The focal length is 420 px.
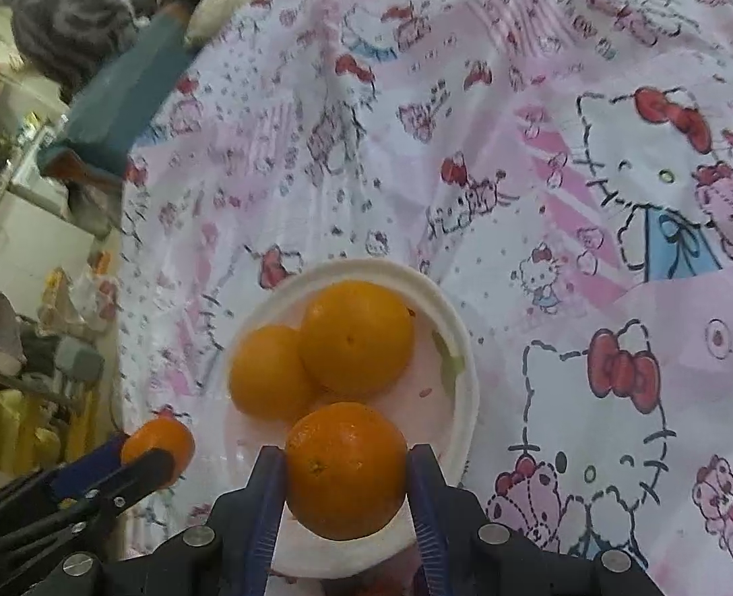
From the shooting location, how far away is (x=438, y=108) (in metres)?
0.309

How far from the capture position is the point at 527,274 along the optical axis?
0.691ft

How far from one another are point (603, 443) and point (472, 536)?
0.114 metres

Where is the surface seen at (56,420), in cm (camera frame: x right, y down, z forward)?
(-155.1, 56.0, 158.8)

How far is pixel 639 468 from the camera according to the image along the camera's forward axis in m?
0.137

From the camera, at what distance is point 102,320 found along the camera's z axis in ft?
5.613

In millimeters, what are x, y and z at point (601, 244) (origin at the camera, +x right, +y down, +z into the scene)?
(120, -31, 189)

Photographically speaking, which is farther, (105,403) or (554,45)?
(105,403)

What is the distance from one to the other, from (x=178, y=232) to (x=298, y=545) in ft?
1.147

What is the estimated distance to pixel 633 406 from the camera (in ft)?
0.482

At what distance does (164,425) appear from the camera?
19.4cm

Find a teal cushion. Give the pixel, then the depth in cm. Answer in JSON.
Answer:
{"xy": [119, 100], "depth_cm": 46.8}

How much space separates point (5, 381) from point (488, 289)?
59.29 inches

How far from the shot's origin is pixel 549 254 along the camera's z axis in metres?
0.206

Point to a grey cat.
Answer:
[59,32]

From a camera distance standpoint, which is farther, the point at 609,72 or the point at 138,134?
the point at 138,134

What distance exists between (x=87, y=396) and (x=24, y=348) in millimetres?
880

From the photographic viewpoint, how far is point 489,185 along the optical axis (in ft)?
0.835

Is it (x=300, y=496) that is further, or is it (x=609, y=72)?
(x=609, y=72)
